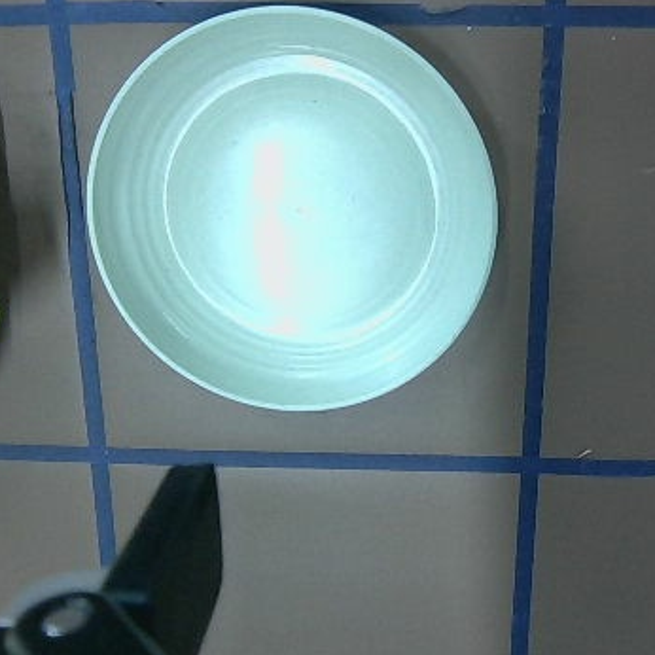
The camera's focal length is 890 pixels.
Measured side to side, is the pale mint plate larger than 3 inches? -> yes
